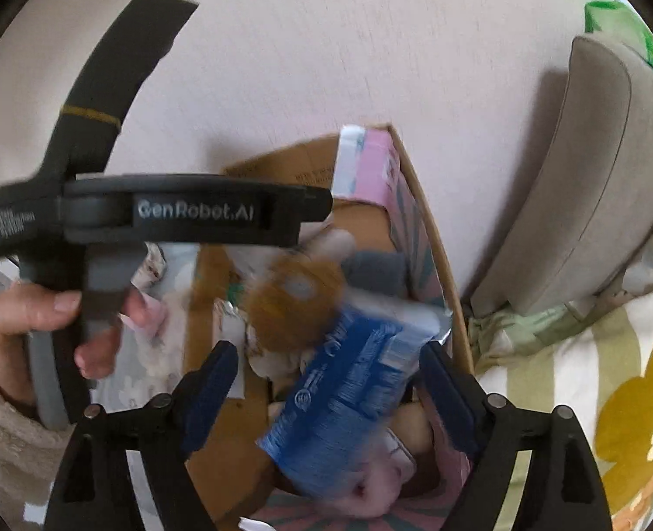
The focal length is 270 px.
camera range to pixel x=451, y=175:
11.9 in
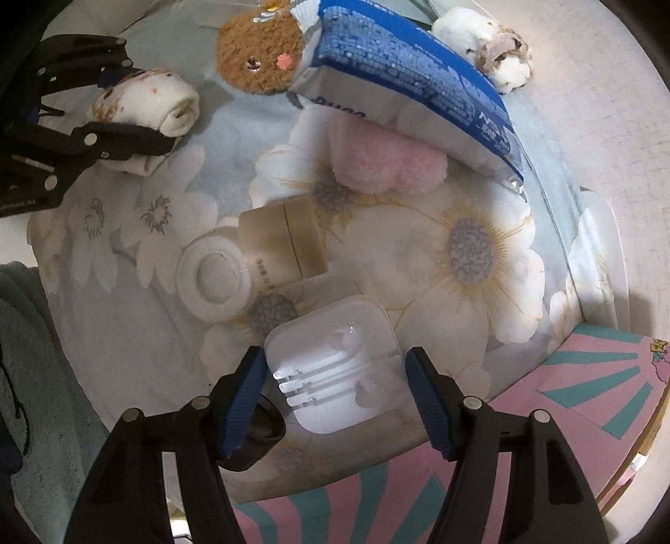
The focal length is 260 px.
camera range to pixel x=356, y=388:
4.1 in
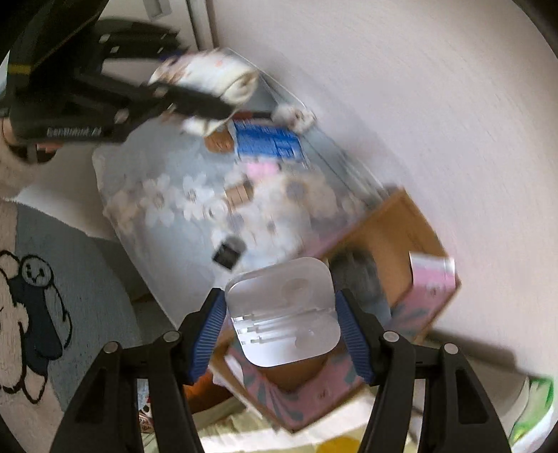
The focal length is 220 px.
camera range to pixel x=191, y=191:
12.5 in
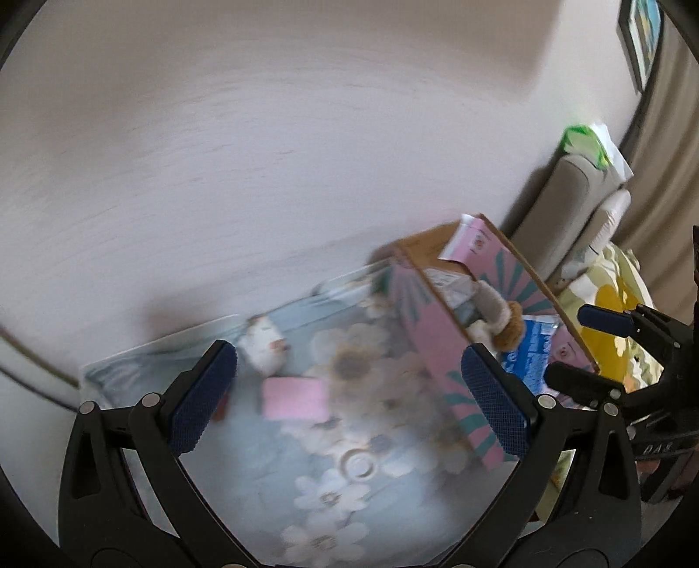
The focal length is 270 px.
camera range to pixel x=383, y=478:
8.8 in
